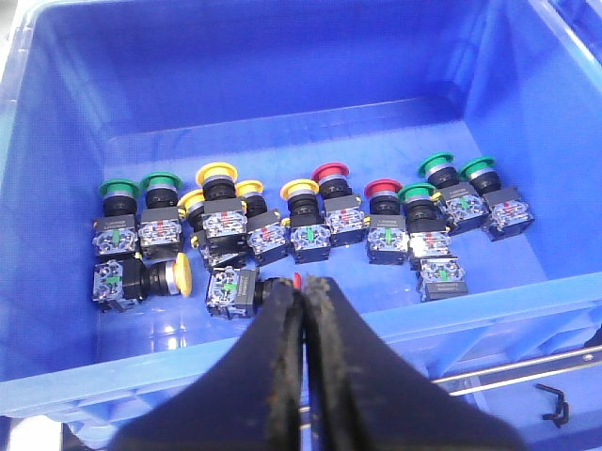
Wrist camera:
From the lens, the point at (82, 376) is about 21.9 centimeters away.
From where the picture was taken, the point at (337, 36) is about 45.1 centimeters away.
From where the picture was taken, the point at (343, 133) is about 51.8 centimeters away.
